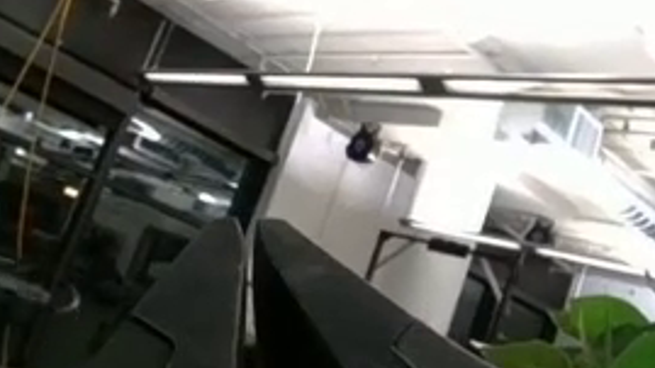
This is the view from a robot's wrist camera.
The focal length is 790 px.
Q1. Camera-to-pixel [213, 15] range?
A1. roughly 449 cm

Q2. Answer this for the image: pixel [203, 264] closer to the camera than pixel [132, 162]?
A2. yes

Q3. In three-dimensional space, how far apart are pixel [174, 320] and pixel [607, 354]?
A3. roughly 23 cm

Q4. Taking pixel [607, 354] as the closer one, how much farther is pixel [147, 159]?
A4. roughly 432 cm

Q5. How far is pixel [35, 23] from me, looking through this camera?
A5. roughly 424 cm

